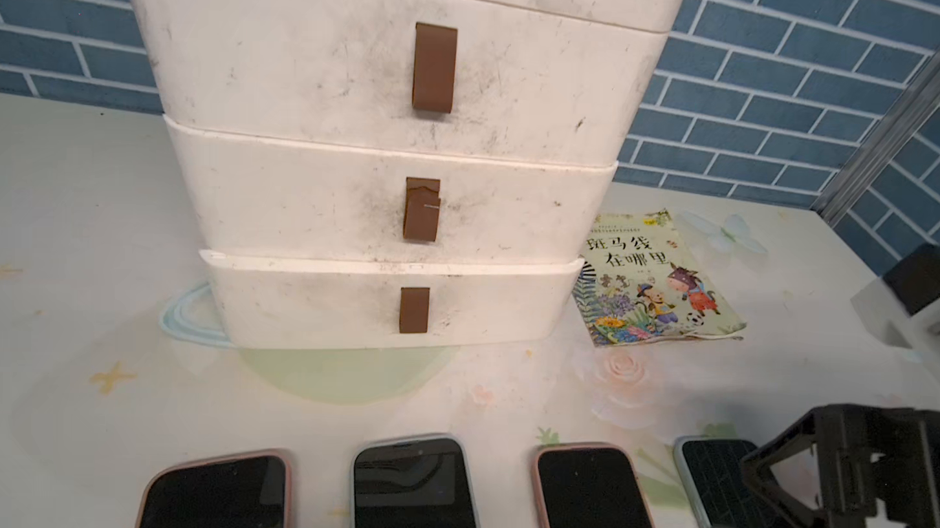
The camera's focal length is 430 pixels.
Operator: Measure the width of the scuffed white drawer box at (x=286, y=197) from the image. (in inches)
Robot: 2.8 in, roughly.
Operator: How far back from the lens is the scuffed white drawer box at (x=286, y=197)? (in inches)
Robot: Roughly 10.0 in.
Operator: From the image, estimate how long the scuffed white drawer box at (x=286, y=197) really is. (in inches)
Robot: It comes to about 9.8 in.
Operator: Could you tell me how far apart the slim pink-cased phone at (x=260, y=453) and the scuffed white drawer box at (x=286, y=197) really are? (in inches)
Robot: Just about 5.7 in.
